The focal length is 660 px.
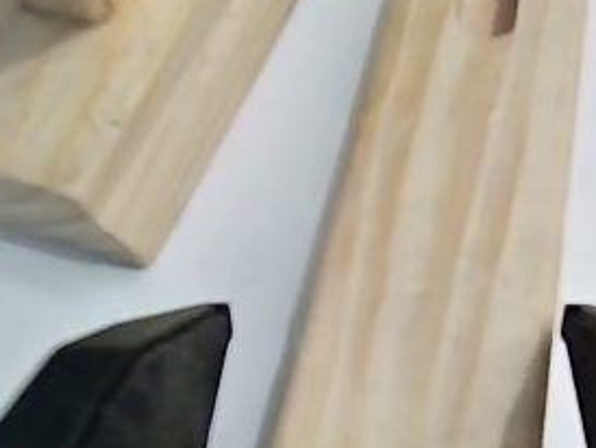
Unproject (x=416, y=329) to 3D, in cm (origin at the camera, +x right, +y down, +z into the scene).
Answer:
(1.8, 1.6, 10.0)

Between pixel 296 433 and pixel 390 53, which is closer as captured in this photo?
pixel 296 433

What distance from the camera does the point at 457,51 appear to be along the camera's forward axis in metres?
0.124

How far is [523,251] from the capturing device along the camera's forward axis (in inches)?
4.07

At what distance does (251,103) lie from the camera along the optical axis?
0.152 m

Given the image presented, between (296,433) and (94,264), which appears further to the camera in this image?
(94,264)

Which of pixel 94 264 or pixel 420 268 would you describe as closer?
pixel 420 268

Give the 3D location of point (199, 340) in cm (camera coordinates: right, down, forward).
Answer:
(-1.3, 1.5, 8.7)

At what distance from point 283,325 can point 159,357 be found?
49 mm

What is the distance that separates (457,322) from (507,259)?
0.014m

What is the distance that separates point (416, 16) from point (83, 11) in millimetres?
60

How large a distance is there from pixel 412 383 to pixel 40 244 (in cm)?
8.4

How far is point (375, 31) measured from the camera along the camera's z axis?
158mm

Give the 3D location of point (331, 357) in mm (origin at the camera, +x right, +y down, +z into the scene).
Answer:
(5, 20, 99)

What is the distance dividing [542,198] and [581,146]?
0.095 ft

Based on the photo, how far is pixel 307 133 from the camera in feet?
0.479

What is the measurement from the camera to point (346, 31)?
6.27 inches

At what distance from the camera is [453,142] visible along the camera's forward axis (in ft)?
0.376

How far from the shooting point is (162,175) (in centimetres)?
13.1

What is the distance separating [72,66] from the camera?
0.409ft

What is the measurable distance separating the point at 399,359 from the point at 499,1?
7.7 cm
